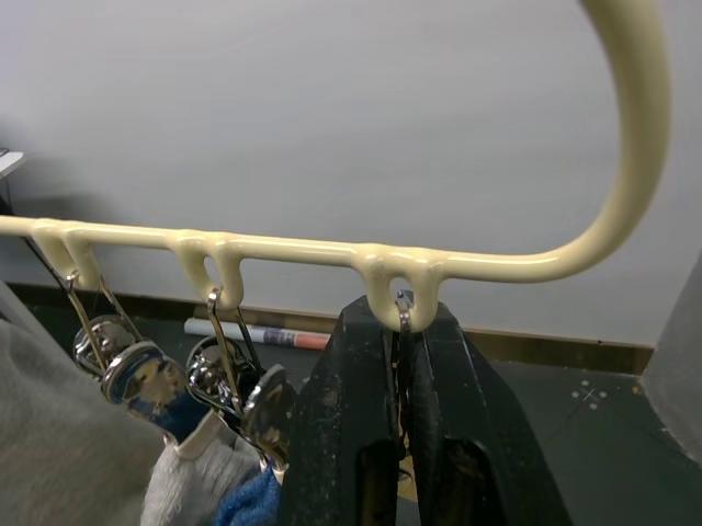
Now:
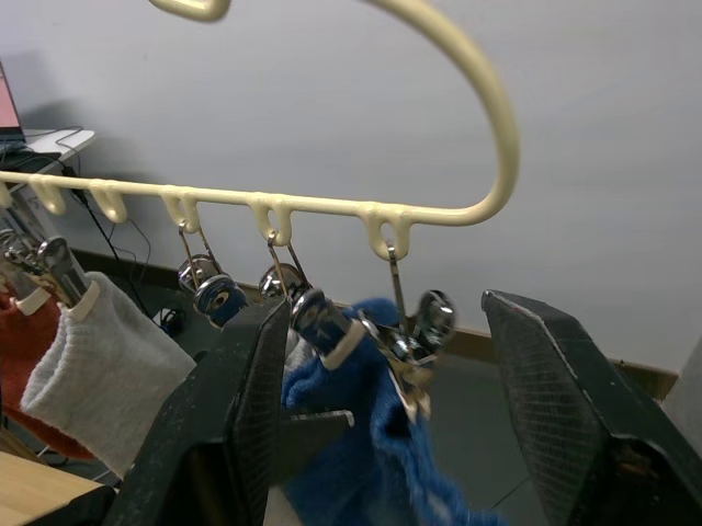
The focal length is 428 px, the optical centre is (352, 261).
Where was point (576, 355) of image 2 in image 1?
on the gripper
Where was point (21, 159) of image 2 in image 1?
out of view
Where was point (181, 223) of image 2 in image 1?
moved
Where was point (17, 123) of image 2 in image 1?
out of view
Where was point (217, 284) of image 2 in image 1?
moved
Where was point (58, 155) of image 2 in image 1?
out of view
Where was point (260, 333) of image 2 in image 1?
on the gripper
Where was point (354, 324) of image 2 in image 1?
moved
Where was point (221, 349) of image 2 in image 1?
on the gripper
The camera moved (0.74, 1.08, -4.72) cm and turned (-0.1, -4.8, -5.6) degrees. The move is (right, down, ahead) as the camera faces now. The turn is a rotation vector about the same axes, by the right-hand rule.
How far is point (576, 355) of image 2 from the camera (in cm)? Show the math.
In image 1: it moves with the camera, so can't triangulate
Depth ≈ 7.1 cm
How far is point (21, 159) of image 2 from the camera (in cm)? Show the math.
In image 1: out of view, so can't triangulate
Depth ≈ 93.2 cm
